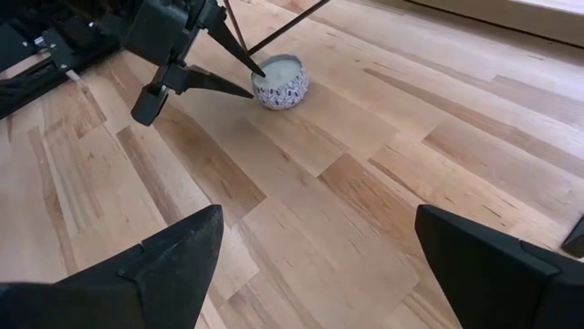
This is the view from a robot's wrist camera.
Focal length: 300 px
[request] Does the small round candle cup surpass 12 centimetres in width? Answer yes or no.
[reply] no
